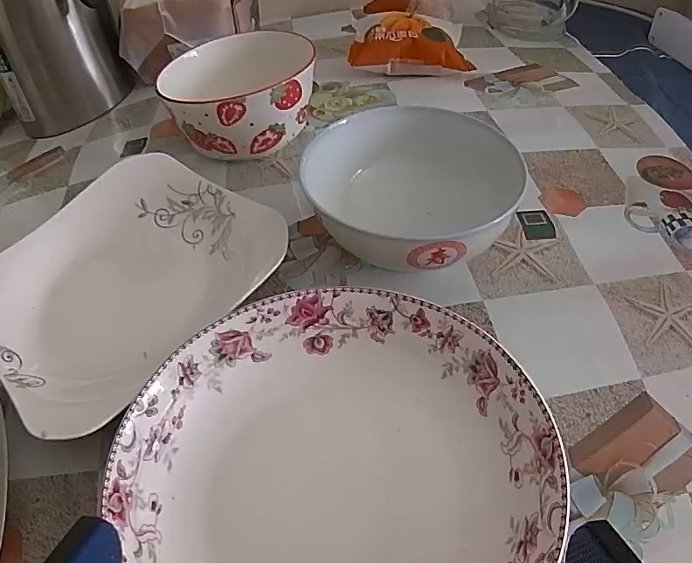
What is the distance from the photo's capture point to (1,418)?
209mm

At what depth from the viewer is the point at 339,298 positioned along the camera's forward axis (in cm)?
24.4

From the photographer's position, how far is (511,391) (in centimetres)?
20.9

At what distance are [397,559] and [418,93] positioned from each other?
0.36m

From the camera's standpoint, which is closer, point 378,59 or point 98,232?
point 98,232

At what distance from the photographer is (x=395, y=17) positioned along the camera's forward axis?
0.43 metres

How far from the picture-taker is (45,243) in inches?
12.23

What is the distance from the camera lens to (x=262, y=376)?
0.795 ft

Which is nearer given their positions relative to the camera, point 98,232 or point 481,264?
point 481,264

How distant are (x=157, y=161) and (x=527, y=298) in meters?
0.25

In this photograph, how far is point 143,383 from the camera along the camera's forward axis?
0.755 feet

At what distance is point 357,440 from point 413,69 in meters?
0.33

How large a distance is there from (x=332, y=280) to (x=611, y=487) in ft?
0.58

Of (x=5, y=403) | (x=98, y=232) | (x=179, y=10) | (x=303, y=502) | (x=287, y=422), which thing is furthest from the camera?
(x=179, y=10)

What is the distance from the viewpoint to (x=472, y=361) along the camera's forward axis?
0.737ft

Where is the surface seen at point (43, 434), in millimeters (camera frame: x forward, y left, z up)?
(204, 135, -64)

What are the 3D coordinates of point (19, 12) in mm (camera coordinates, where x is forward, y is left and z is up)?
(370, 283, 252)

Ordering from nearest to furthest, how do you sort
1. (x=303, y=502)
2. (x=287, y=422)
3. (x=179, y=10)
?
1. (x=303, y=502)
2. (x=287, y=422)
3. (x=179, y=10)

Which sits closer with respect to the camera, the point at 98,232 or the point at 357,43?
the point at 98,232

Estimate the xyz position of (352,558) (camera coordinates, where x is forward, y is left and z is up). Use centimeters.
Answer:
(18.7, -0.3, -10.6)

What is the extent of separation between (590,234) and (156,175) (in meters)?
0.28

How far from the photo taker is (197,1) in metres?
0.41

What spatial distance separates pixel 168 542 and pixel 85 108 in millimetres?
420
